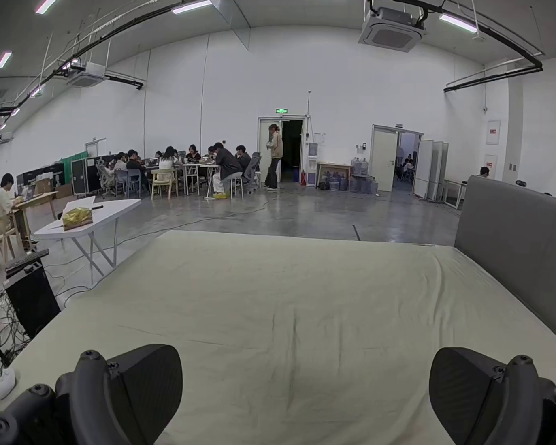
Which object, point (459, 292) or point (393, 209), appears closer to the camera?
point (459, 292)

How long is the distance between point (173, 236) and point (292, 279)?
89.1 centimetres

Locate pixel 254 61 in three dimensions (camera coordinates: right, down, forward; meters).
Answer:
(-0.915, -5.122, 6.238)

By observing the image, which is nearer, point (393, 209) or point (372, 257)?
point (372, 257)

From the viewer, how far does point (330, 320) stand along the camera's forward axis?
0.67 metres

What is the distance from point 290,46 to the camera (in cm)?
595.8

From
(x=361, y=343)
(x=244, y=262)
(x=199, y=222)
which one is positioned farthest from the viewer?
(x=199, y=222)

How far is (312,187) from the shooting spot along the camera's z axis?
22.478 feet

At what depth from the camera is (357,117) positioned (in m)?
6.39

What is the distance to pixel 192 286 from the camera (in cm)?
86.3

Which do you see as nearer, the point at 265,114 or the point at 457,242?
the point at 457,242

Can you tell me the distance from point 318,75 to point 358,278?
7.16 m

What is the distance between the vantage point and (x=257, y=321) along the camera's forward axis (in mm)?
680

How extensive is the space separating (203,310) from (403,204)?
18.551 feet

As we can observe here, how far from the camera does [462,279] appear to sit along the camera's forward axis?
2.783 feet

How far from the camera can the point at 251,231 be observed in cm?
307.1

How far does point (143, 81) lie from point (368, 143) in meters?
8.31

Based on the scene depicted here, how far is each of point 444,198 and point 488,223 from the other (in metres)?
6.23

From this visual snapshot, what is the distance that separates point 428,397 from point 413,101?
804.5 centimetres

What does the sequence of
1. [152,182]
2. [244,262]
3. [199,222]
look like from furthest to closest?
[152,182], [199,222], [244,262]

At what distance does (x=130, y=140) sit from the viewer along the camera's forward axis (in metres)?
7.38

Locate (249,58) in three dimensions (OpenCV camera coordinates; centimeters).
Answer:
(-107.9, -523.7, 621.9)

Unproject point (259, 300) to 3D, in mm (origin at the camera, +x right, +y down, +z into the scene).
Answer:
(-69, 275, 783)
